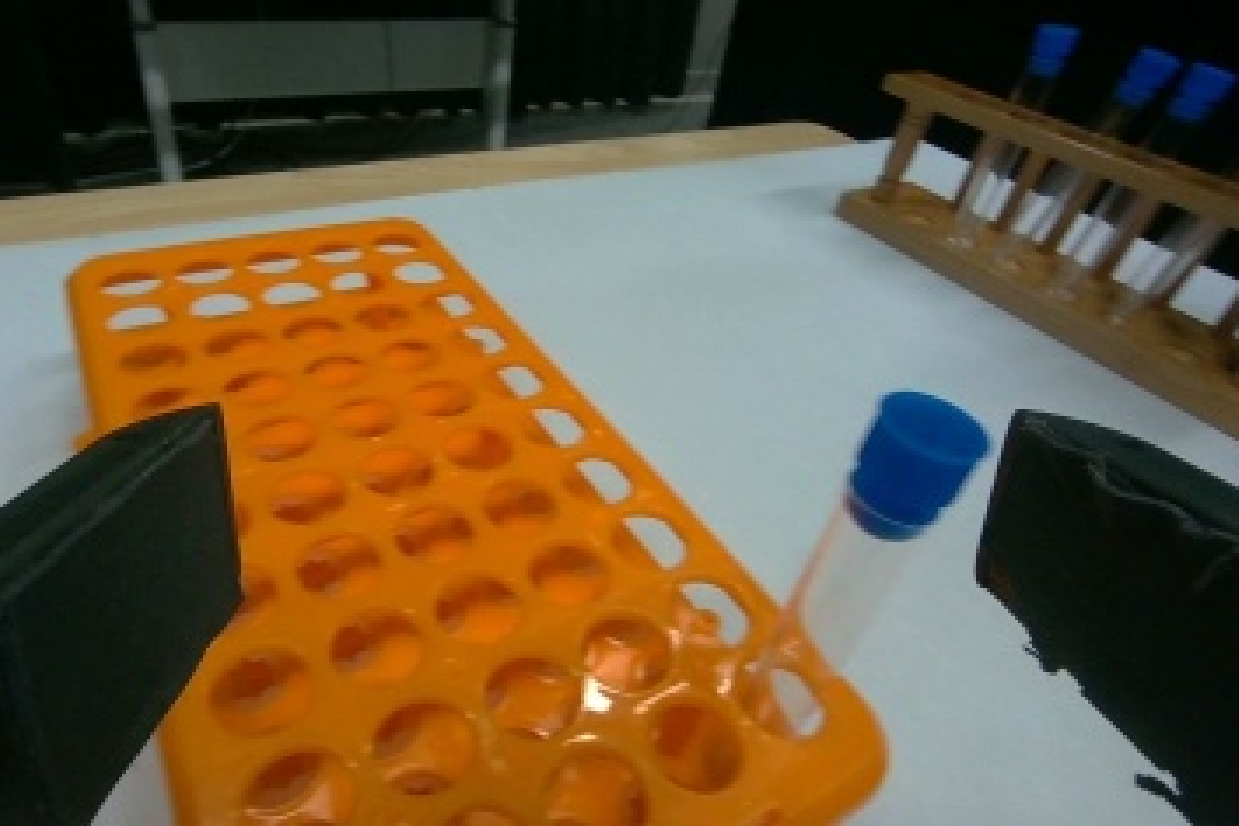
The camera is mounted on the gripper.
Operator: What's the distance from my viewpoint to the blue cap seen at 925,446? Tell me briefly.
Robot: It's roughly 10.8 centimetres from the lens.
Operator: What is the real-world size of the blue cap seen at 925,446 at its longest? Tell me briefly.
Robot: around 2.2 centimetres
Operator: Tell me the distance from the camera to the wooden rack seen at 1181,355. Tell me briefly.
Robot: Around 35.6 centimetres.
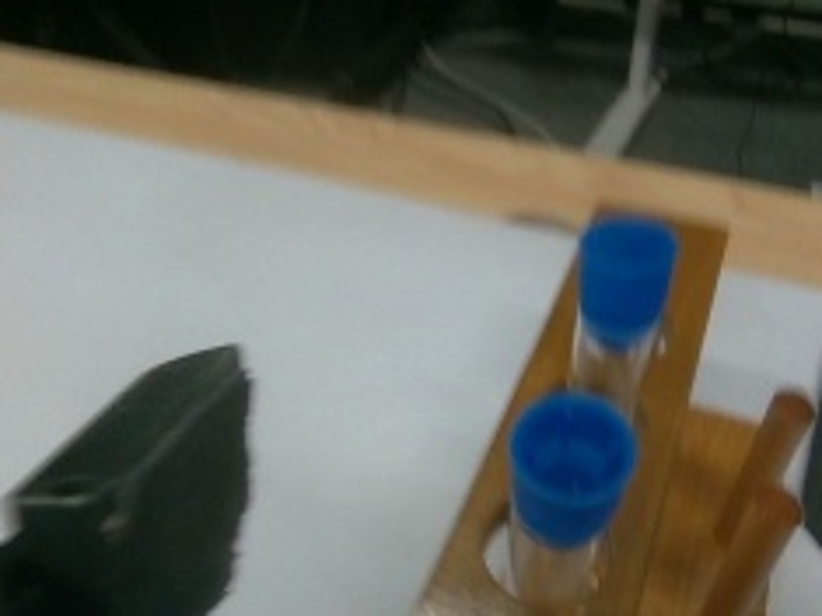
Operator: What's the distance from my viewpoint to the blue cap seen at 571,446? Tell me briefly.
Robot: It's roughly 10.0 centimetres from the lens.
